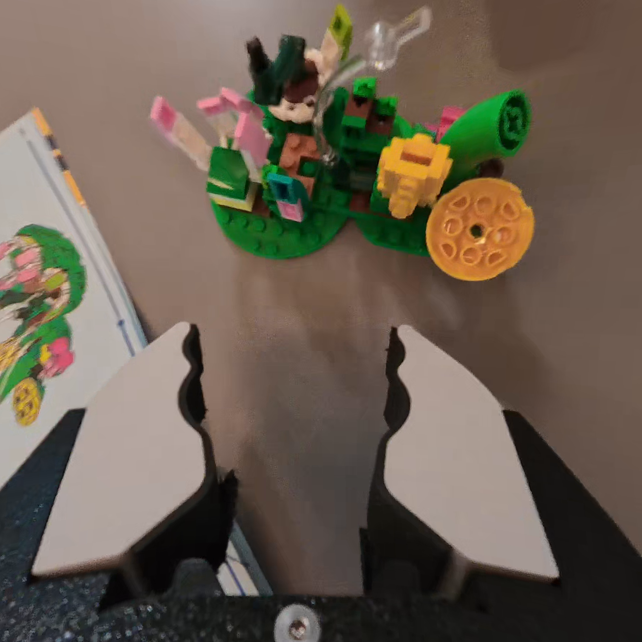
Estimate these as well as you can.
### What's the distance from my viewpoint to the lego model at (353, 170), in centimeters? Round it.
15 cm.

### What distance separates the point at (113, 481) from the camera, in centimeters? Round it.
7 cm.

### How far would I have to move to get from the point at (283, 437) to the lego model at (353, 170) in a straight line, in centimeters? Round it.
11 cm.

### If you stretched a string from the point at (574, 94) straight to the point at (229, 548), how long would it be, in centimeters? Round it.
22 cm.

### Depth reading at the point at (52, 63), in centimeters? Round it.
20 cm.

